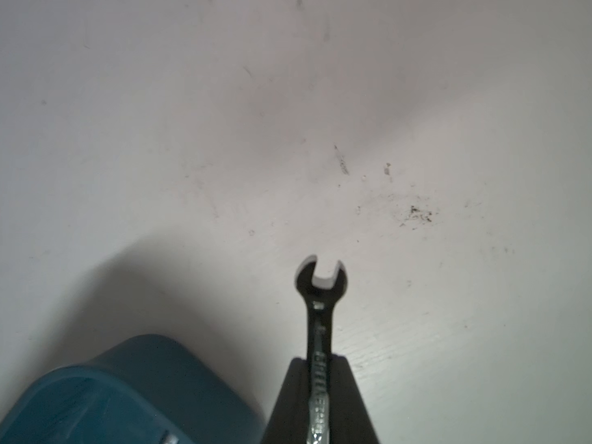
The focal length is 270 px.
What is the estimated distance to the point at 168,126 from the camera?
0.215m

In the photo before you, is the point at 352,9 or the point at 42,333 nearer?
the point at 352,9

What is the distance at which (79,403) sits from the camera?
0.236 meters

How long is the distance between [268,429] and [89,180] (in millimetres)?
237

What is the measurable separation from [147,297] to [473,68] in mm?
292

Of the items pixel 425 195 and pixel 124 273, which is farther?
pixel 124 273

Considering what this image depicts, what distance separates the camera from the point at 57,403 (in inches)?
8.22

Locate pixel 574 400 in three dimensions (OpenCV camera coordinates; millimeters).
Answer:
(204, 122, 188)

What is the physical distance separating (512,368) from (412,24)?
244 millimetres

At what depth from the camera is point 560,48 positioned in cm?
17.0

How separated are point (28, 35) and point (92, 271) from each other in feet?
0.587

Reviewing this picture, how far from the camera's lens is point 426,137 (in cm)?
18.8

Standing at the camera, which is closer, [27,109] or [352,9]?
[352,9]

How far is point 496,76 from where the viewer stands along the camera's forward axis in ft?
0.582

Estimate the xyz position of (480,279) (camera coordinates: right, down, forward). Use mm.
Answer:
(135, 39, 190)

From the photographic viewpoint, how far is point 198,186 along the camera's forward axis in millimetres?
215

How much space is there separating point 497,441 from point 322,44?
0.305 metres

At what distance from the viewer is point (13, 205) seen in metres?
0.239

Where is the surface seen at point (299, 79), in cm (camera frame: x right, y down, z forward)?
(0.3, -9.8, 19.8)

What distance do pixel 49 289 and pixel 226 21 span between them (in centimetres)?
24.5

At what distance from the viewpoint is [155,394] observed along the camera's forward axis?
16.7cm
